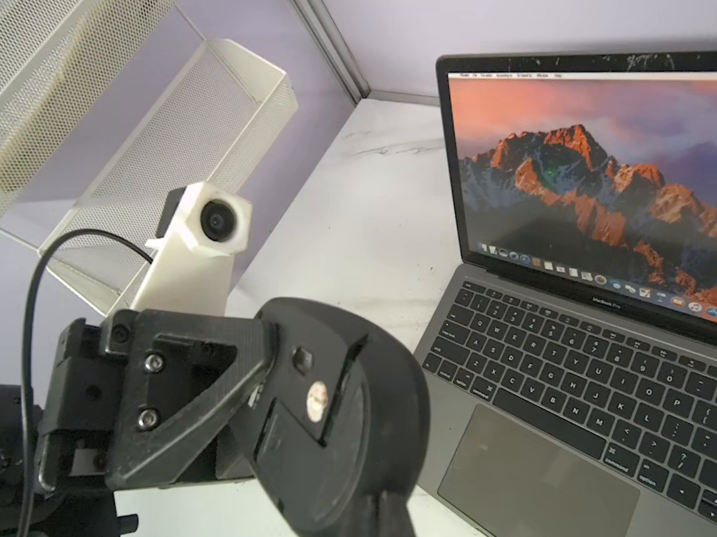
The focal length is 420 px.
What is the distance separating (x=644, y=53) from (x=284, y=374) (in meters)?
0.274

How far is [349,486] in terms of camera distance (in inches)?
3.95

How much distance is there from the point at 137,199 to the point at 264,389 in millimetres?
494

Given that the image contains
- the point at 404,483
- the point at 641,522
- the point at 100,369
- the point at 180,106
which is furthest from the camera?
the point at 180,106

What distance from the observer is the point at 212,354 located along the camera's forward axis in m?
0.190

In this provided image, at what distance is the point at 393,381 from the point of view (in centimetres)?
11.0

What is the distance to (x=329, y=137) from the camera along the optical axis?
771 mm

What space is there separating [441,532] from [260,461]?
0.987 ft

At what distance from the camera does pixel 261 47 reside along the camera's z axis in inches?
25.41

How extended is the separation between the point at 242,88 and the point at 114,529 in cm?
49.5

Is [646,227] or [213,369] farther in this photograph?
[646,227]

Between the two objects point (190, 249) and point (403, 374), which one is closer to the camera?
point (403, 374)

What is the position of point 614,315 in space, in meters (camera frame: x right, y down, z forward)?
(0.229, 0.040, 0.367)

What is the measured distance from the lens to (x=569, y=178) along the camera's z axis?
327mm

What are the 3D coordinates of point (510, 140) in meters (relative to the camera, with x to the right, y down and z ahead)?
(0.125, -0.098, 0.345)

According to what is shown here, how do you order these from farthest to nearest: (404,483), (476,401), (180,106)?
(180,106)
(476,401)
(404,483)

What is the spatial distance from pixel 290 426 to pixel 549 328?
0.331 m

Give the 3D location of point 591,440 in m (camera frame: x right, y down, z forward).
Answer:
(0.190, 0.131, 0.332)

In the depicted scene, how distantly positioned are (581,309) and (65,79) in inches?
19.61

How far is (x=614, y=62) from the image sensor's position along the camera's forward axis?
10.37 inches

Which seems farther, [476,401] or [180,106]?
[180,106]

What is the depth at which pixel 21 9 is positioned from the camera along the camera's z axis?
435mm

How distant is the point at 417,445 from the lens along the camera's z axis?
107mm
